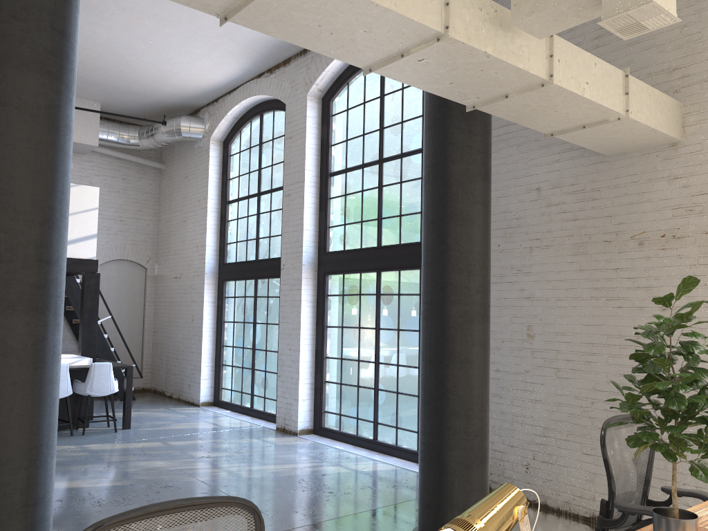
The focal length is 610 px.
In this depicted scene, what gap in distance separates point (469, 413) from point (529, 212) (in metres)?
2.13

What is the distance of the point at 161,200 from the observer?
12558 mm

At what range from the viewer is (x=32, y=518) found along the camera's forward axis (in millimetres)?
2637

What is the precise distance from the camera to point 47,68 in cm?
272

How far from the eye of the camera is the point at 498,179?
5.94 metres

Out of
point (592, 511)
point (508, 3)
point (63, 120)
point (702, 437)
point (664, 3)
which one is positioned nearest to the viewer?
point (702, 437)

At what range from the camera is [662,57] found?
4.78 metres

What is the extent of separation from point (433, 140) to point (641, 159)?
169 cm

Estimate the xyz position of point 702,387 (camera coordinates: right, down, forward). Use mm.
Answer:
(1379, 446, 2428)

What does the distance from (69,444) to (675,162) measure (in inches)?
281

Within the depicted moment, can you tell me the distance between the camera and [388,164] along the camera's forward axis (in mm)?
7684

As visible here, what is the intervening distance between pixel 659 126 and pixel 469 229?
5.02 feet

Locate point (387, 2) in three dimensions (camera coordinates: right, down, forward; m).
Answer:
(0.15, -1.21, 2.72)

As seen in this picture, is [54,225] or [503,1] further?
[503,1]

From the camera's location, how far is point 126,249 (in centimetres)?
1223

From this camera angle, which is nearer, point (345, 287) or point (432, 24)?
point (432, 24)

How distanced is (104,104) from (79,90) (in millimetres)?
704

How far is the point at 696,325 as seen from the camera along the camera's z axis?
447cm

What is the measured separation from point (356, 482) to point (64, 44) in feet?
15.3

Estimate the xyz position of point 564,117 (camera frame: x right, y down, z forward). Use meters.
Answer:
(1.42, -1.06, 4.12)

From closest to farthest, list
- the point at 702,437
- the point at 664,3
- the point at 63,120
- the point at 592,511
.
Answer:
the point at 702,437, the point at 664,3, the point at 63,120, the point at 592,511

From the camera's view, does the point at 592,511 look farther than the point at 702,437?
Yes

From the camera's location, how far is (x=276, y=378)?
9380mm
